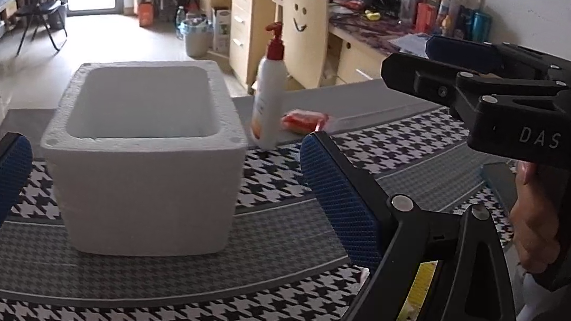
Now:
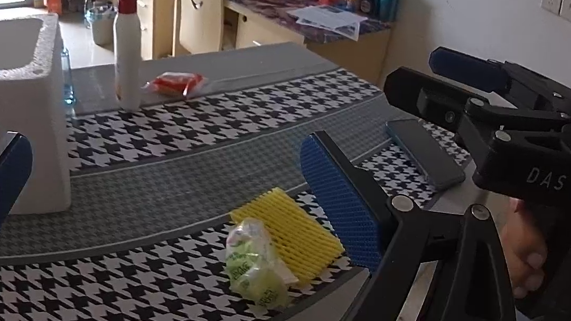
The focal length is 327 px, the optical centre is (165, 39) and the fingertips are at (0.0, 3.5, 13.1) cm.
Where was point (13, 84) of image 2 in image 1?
[214, 154]
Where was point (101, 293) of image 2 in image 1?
out of view
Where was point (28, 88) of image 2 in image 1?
[227, 157]
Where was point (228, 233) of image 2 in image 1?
[361, 269]
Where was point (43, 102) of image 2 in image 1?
[236, 169]
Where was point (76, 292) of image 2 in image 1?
out of view
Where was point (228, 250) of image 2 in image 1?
[364, 285]
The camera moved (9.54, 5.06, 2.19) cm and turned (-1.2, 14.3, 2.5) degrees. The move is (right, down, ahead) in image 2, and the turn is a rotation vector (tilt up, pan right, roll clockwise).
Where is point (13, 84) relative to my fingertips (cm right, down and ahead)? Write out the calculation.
In image 1: (214, 154)
Lens distortion: too large to triangulate
Depth by eye ≈ 22.7 cm
Right of the camera ≈ -11.5 cm
Down from the camera ≈ 3.4 cm
From the fingertips = (right, down, depth) - fingertips = (-11.5, 3.4, 22.7) - (0.0, 3.5, 13.1) = (-11.5, -0.1, 9.6) cm
Between the fingers? no
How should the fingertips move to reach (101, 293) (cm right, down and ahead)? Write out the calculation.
In image 1: out of view, so can't triangulate
Depth by eye ≈ 20.5 cm
Right of the camera ≈ -5.3 cm
Down from the camera ≈ 21.0 cm
From the fingertips = (right, down, depth) - fingertips = (-5.3, 21.0, 20.5) - (0.0, 3.5, 13.1) = (-5.3, 17.5, 7.4) cm
Between the fingers? no
